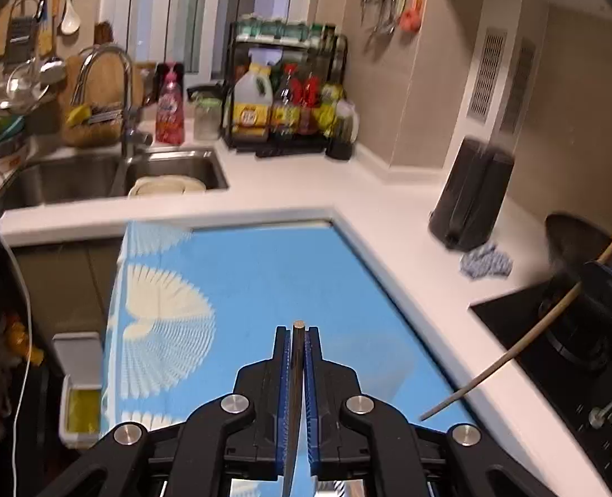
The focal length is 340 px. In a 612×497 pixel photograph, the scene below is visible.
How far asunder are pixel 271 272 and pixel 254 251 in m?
0.069

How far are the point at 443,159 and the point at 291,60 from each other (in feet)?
1.989

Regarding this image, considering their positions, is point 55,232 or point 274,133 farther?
point 274,133

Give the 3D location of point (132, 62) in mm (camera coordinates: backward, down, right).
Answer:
(-795, -540, -499)

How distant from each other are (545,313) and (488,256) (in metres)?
0.185

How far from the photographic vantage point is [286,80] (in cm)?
101.6

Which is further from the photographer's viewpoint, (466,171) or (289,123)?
(289,123)

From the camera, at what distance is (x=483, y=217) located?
0.680 meters

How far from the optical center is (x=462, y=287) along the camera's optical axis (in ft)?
2.046

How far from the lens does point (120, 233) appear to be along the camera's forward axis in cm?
65.5

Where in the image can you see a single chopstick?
(293, 418)

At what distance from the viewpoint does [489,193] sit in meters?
0.646

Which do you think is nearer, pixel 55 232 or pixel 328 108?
pixel 55 232

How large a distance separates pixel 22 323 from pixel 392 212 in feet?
3.262

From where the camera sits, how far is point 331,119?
43.72 inches

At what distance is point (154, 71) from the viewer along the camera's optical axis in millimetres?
972

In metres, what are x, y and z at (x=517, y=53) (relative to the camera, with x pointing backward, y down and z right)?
(-0.705, -0.538, 0.588)

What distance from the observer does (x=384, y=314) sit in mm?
607
